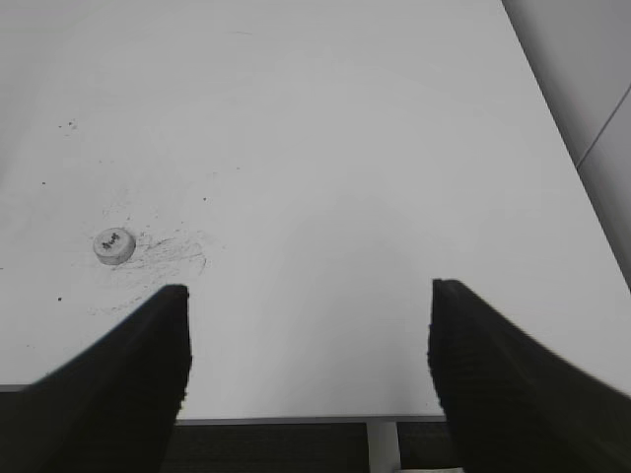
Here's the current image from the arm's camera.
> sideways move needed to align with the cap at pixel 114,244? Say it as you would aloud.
left by six inches
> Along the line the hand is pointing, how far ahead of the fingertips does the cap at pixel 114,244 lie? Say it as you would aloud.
ten inches
